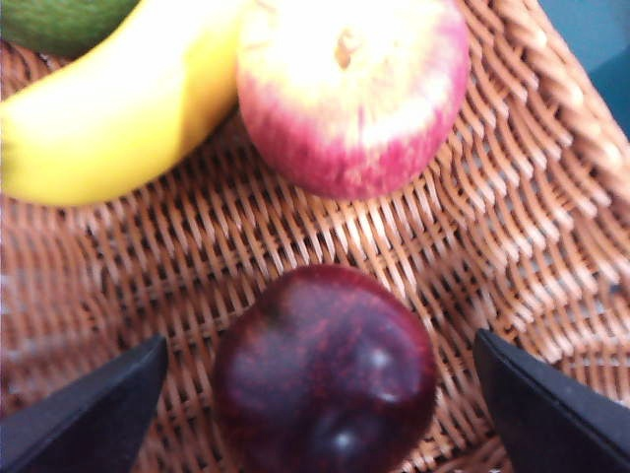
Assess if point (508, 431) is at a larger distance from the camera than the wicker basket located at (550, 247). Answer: Nope.
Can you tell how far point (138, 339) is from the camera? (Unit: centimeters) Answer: 16.0 cm.
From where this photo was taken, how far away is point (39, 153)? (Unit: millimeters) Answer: 114 mm.
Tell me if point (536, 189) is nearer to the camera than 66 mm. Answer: Nope.
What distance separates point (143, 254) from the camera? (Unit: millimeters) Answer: 168 mm.
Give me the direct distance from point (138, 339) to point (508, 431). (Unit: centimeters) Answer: 12.2 cm.
